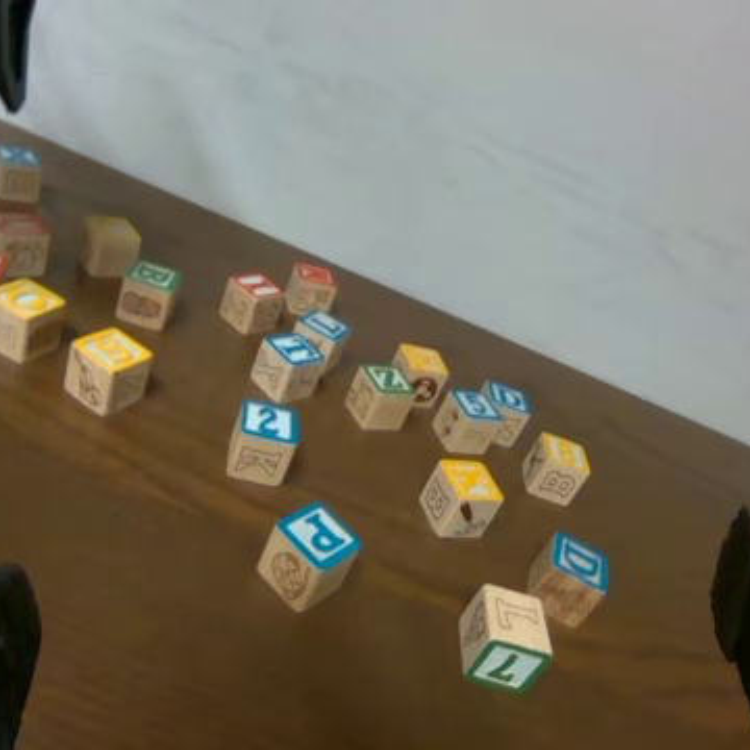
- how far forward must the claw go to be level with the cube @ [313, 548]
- Roughly 0.159 meters.
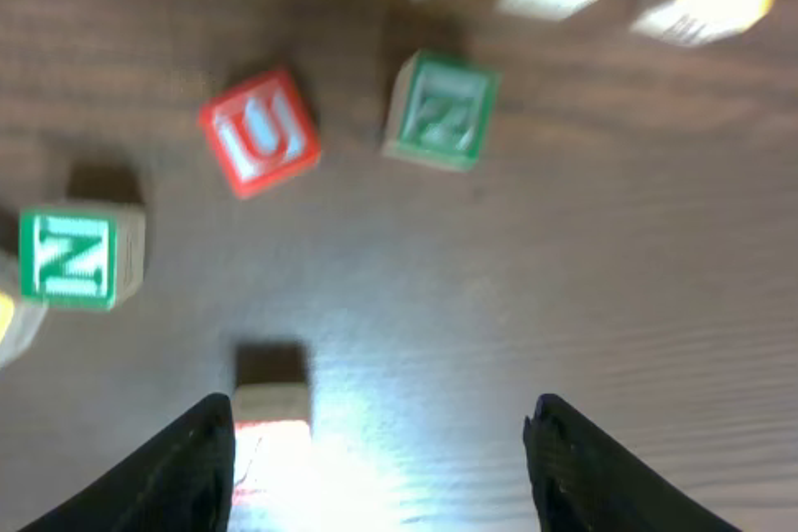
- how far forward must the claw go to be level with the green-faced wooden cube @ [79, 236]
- Roughly 0.079 meters.
